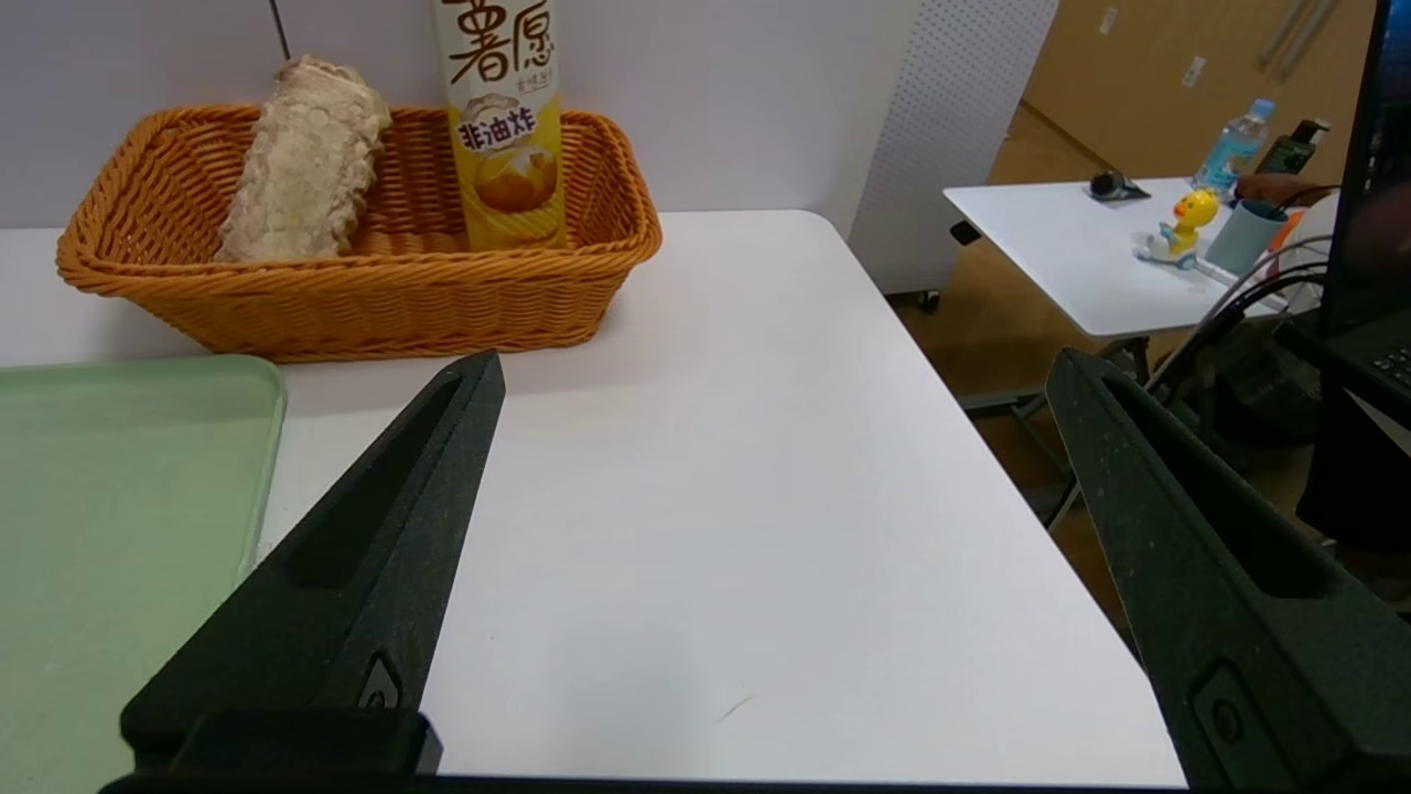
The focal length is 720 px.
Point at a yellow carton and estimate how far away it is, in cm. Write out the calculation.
Position in the image: (516, 89)
Opposite edges: (450, 126), (560, 119)
Apparent size = √((560 - 450)² + (126 - 119)²) = 110 px
True size ≈ 6.0 cm
Distance from the camera = focal length × true size / apparent size = 720 × 6.0 / 110 = 39.3 cm
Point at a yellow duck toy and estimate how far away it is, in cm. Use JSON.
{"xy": [1169, 246], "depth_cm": 115.7}
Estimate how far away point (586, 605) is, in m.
0.334
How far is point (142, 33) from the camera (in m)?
0.426
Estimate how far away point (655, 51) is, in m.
0.509
